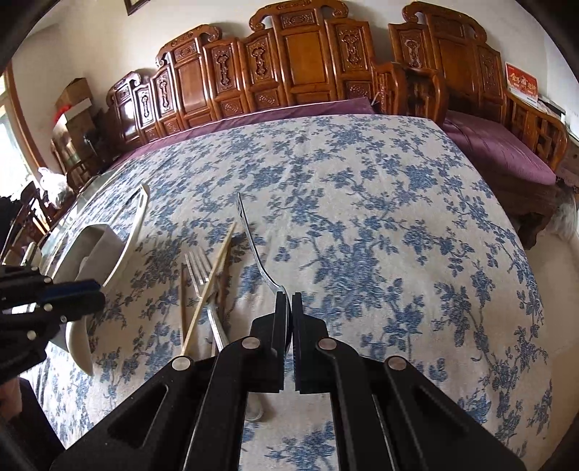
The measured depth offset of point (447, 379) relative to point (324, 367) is forty-two millimetres.
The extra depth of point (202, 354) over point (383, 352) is twenty-five millimetres.
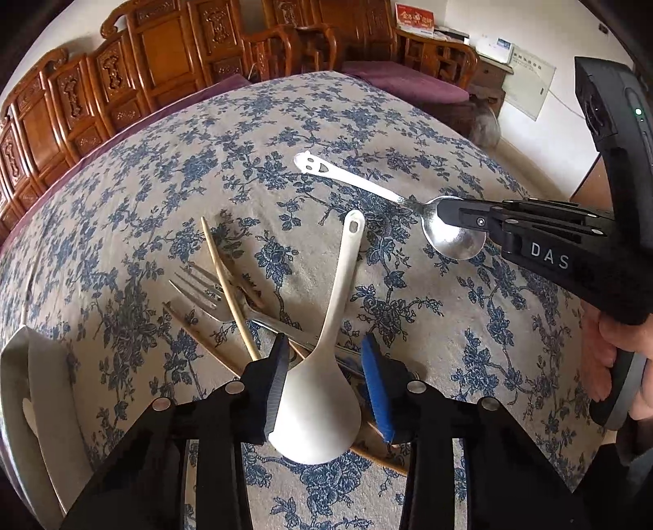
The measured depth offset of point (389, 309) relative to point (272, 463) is forty-nine millimetres.
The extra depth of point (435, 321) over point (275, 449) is thirty-nine millimetres.
